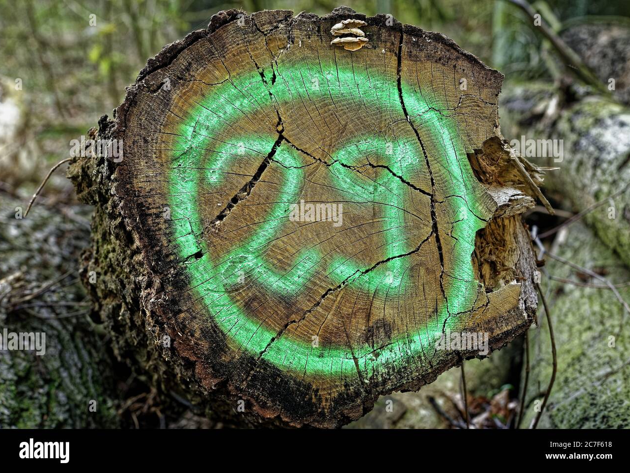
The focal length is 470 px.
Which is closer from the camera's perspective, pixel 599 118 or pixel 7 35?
pixel 599 118

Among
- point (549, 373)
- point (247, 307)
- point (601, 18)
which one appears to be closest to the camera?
point (247, 307)

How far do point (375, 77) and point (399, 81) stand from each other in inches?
3.7

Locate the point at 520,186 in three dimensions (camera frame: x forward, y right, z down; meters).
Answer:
(1.91, 0.83, -0.20)

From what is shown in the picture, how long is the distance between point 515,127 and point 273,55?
3295 millimetres

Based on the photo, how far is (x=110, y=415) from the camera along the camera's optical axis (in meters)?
2.49

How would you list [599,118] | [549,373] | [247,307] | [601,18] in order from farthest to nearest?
[601,18] > [599,118] > [549,373] > [247,307]

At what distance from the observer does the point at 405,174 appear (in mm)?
1727

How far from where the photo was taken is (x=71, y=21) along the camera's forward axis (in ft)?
27.5

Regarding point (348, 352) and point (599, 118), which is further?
point (599, 118)

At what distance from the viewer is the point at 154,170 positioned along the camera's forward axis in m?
1.60

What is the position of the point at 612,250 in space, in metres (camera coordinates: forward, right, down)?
(2.94, 1.87, 0.09)

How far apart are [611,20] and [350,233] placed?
5.16 metres

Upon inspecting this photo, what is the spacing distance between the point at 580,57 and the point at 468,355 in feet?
14.5

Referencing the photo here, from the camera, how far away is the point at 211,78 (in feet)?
5.35

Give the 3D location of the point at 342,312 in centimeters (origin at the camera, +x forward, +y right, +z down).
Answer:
(167, 10, 27)

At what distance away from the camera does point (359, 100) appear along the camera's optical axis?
172 centimetres

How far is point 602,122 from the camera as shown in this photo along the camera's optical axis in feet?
10.7

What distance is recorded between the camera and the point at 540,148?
13.1 feet

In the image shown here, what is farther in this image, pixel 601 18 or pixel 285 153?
pixel 601 18

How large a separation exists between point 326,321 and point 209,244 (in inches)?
19.3

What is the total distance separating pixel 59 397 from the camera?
7.71 feet

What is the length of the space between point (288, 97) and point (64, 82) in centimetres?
869
